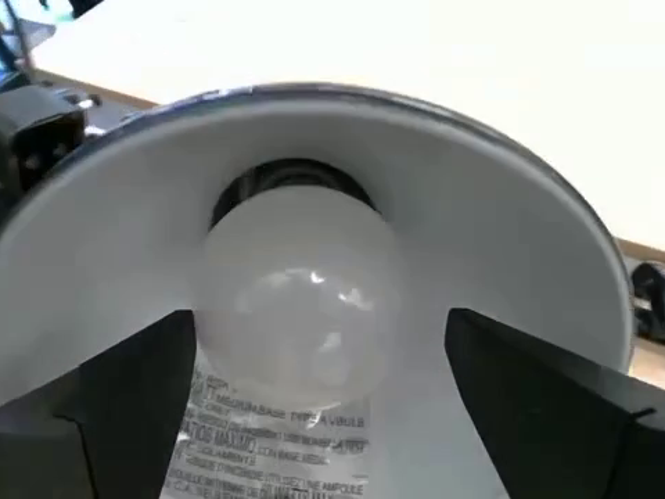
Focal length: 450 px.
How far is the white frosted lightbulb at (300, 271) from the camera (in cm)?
12.5
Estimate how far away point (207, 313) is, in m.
0.125
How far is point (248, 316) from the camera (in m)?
0.122
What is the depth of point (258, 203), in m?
0.119
